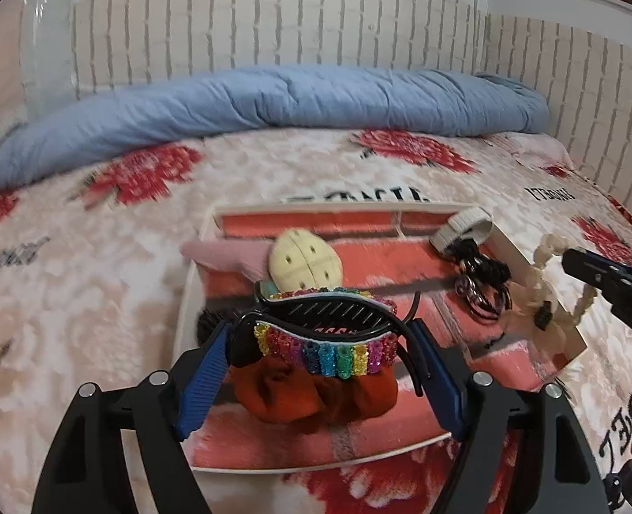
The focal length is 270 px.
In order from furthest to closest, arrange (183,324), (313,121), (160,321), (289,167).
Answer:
(313,121) > (289,167) > (160,321) > (183,324)

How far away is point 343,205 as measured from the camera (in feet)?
0.945

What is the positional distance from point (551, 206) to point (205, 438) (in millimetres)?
682

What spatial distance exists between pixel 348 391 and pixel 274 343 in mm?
59

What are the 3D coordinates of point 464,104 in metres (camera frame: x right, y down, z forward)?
(0.444, -0.456, 0.636)

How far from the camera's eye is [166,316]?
19.9 cm

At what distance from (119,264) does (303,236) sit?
0.202 meters

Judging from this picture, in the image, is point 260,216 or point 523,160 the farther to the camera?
point 523,160

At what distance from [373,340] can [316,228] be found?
211 mm

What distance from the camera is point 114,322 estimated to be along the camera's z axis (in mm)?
182

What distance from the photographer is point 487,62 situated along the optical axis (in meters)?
0.894

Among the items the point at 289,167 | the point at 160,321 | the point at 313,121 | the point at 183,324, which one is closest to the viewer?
the point at 183,324

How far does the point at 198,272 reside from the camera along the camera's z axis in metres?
0.203

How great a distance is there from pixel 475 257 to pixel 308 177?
0.850 ft

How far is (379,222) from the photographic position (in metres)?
0.307

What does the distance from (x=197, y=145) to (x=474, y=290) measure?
572 millimetres

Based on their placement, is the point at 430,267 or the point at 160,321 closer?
the point at 160,321

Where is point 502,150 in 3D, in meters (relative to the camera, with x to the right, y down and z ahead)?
(0.591, -0.335, 0.668)

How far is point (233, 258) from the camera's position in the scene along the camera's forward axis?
0.199 m

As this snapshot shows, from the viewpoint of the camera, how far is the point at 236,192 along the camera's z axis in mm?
355

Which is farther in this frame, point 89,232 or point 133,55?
point 133,55

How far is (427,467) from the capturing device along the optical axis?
124 mm

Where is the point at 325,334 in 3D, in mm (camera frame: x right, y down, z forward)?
(3, 28, 97)
